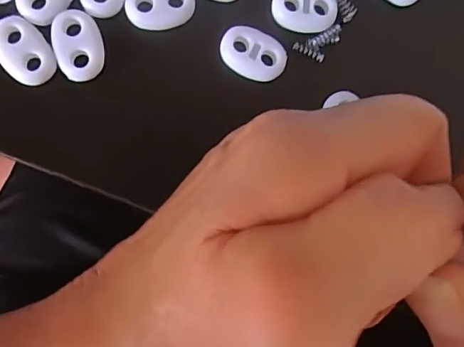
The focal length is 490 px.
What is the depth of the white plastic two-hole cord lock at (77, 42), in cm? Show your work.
Edges: (77, 9), (77, 82)
True span ≈ 2.3 cm
Span in pixels = 82 − 9 = 73 px
Depth = focal length × true span ÷ span in pixels = 490 × 2.3 ÷ 73 = 15.4 cm
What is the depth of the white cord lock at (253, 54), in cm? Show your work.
Edges: (222, 38), (283, 70)
True span ≈ 2.3 cm
Span in pixels = √((283 − 222)² + (70 − 38)²) = 69 px
Depth = focal length × true span ÷ span in pixels = 490 × 2.3 ÷ 69 = 16.3 cm
